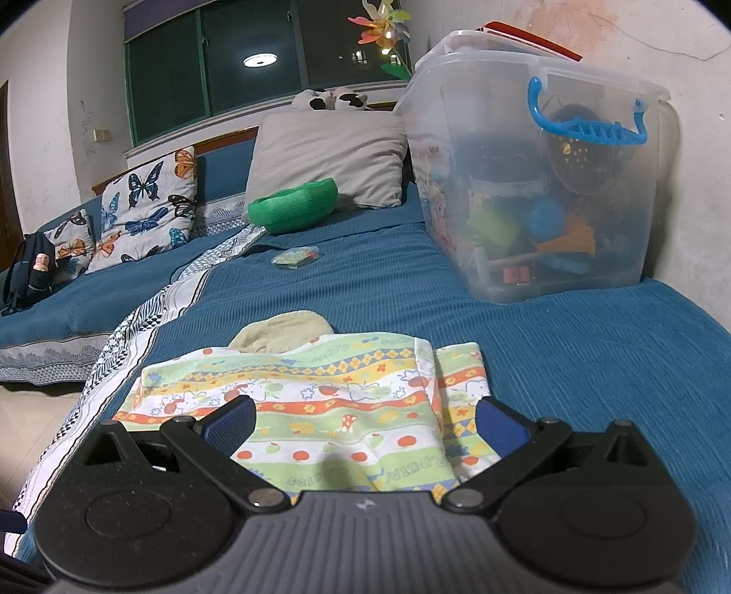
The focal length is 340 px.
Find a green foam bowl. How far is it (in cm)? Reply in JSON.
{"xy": [295, 206], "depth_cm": 82.2}
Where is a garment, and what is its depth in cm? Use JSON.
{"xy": [329, 411], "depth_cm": 21.3}
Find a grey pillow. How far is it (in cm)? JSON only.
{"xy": [329, 160], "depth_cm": 105.1}
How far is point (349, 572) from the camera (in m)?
0.038
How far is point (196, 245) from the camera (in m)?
1.105
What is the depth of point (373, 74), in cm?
176.4
